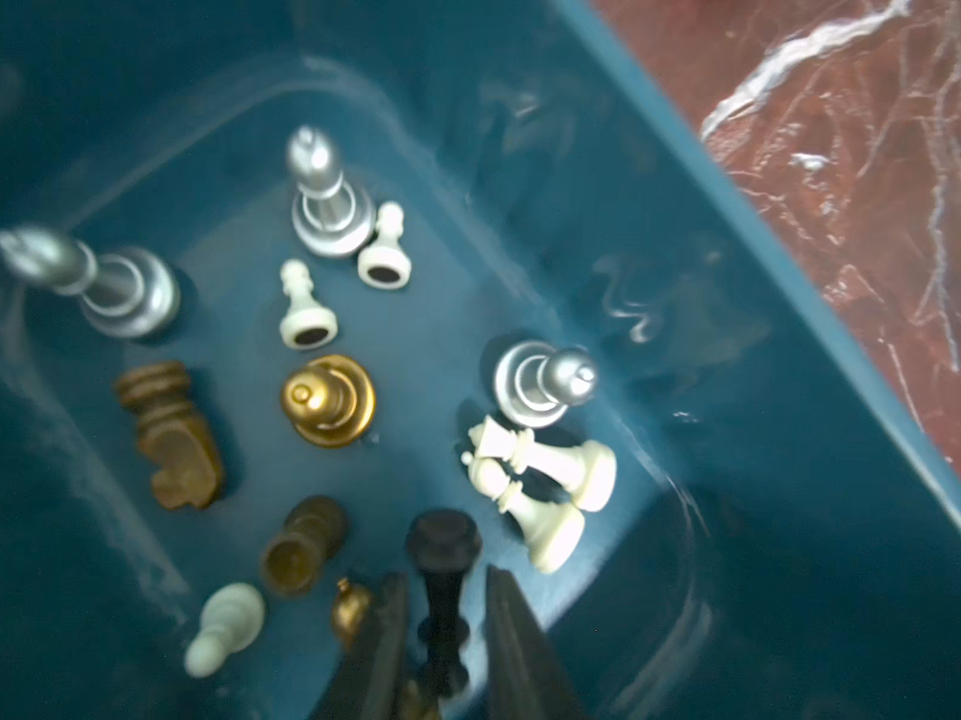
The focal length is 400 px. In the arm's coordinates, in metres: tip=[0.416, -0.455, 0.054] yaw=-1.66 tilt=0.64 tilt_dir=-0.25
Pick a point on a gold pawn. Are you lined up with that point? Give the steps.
Gold pawn: pixel (327, 399)
Spot straight below the gripper: (444, 585)
Offset right in the picture ~ -0.028 m
Offset up in the picture ~ 0.040 m
Picture right, in the arm's axes = (cos(yaw), sin(yaw)) = (cos(-1.66), sin(-1.66)) = (-0.089, -0.996)
Picture up, in the arm's axes = (-sin(yaw), cos(yaw)) = (0.996, -0.089)
Move = offset right * picture right + offset up * picture up = -0.028 * (-0.089, -0.996) + 0.040 * (0.996, -0.089) = (0.042, 0.024) m
New position = tip + move = (0.416, -0.455) + (0.042, 0.024) = (0.458, -0.431) m
Distance to move = sqrt(0.042**2 + 0.024**2) = 0.048 m
Lined up (within 0.02 m)? 0.048 >= 0.02, so no
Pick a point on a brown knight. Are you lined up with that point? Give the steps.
Brown knight: pixel (175, 436)
Spot straight below the gripper: (444, 585)
Offset right in the picture ~ -0.070 m
Offset up in the picture ~ 0.032 m
Picture right, in the arm's axes = (cos(yaw), sin(yaw)) = (cos(-1.66), sin(-1.66)) = (-0.089, -0.996)
Picture up, in the arm's axes = (-sin(yaw), cos(yaw)) = (0.996, -0.089)
Move = offset right * picture right + offset up * picture up = -0.070 * (-0.089, -0.996) + 0.032 * (0.996, -0.089) = (0.038, 0.067) m
New position = tip + move = (0.416, -0.455) + (0.038, 0.067) = (0.454, -0.388) m
Distance to move = sqrt(0.038**2 + 0.067**2) = 0.077 m
Lined up (within 0.02 m)? 0.077 >= 0.02, so no
